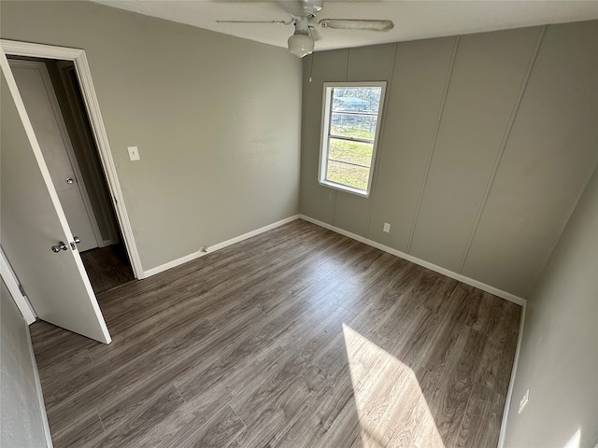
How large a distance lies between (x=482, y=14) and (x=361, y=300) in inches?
97.5

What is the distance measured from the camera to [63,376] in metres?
1.81

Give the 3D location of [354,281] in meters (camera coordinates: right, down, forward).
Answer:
(0.63, 0.65, 2.91)

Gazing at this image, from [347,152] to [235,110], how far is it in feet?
5.09

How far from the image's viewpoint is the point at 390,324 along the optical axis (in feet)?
7.69

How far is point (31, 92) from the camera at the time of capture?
262 centimetres

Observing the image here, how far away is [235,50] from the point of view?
2.83m

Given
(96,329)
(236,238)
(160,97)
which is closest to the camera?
(96,329)

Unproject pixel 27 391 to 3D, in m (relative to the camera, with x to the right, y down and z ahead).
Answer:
(-1.49, 0.92, 1.42)

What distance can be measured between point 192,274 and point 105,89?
192 centimetres

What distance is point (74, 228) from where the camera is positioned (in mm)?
3172

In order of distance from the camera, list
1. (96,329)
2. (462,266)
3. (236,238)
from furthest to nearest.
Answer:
1. (236,238)
2. (462,266)
3. (96,329)

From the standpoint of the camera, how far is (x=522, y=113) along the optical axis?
221 cm

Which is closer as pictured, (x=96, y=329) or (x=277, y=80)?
(x=96, y=329)

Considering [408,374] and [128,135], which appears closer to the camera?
[408,374]

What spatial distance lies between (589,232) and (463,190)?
47.3 inches

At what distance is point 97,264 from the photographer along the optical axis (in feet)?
9.99

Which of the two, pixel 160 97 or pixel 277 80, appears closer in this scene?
pixel 160 97

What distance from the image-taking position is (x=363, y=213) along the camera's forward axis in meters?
3.60

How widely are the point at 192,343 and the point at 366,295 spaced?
5.57 feet

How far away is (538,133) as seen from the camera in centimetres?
218

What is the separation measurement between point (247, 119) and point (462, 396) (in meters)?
3.36

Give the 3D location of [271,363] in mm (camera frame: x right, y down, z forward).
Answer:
(-209, 1058, 1954)
